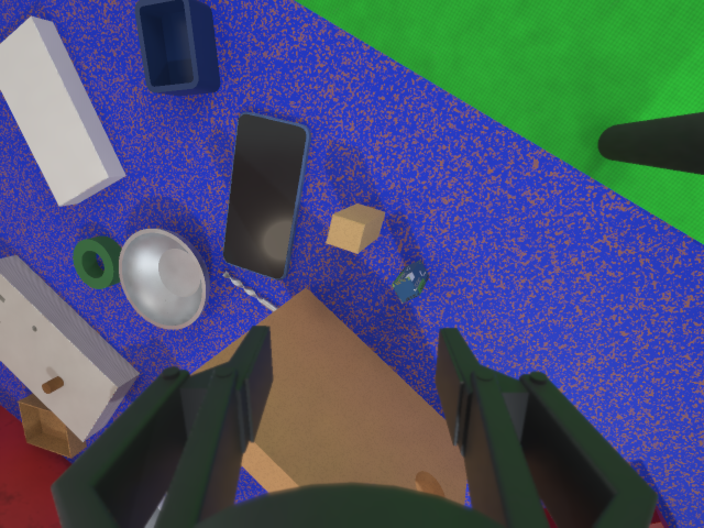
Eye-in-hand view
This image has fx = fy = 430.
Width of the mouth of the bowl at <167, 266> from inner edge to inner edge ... 10 cm
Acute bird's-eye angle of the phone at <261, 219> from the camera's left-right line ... 78°
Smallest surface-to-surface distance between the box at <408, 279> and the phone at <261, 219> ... 11 cm
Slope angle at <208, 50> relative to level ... 90°
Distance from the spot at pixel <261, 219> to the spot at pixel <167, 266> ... 13 cm
